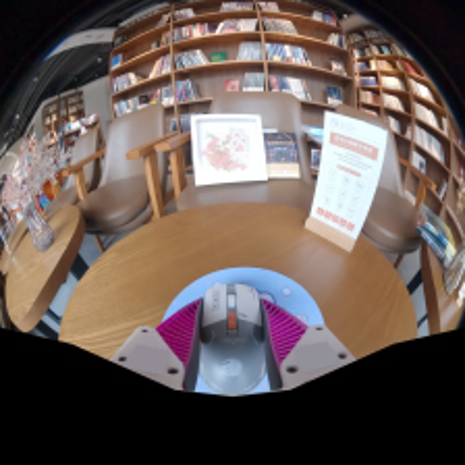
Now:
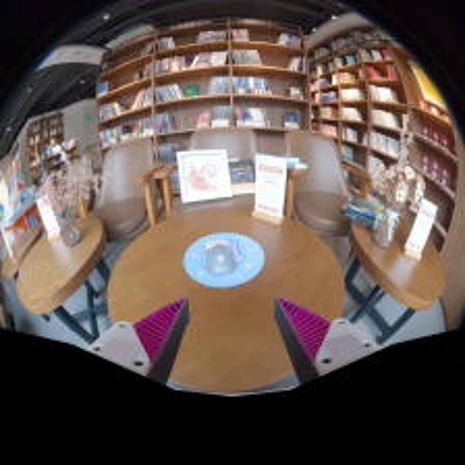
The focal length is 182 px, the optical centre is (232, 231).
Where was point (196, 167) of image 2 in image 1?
[217, 136]
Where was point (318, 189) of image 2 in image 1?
hidden
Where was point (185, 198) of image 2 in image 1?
[200, 179]
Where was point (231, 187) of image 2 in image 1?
[266, 167]
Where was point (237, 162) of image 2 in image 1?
[275, 134]
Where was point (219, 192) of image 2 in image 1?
[248, 172]
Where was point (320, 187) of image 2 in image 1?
hidden
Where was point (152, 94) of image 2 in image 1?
[171, 61]
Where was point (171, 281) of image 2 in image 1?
hidden
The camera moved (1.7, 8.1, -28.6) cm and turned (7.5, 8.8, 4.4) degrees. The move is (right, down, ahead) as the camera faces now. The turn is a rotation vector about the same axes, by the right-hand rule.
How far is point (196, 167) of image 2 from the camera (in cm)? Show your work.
Match in image 1: (217, 136)
Lens distortion: too large to triangulate
Estimated depth ≈ 95.5 cm
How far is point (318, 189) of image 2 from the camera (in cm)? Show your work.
Match in image 1: hidden, so can't triangulate
Estimated depth ≈ 114.3 cm
